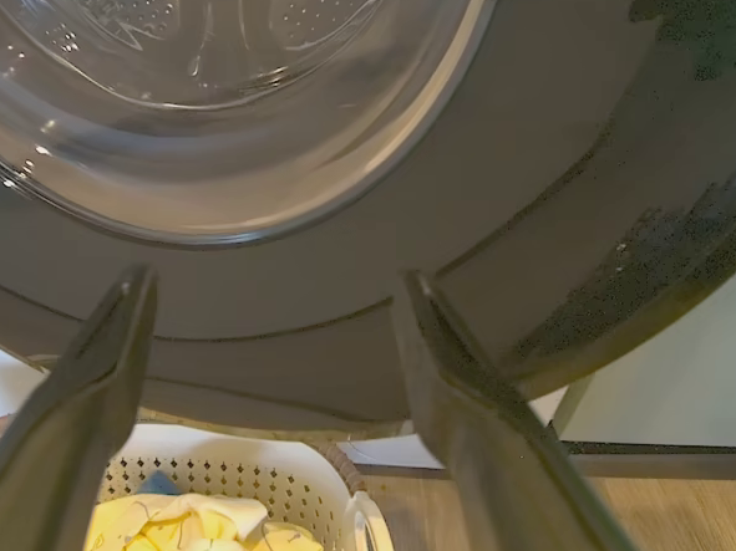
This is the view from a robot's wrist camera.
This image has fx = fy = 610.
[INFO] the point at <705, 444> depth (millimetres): 569
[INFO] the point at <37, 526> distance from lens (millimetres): 64
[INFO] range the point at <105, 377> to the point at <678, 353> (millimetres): 482
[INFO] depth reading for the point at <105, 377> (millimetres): 77
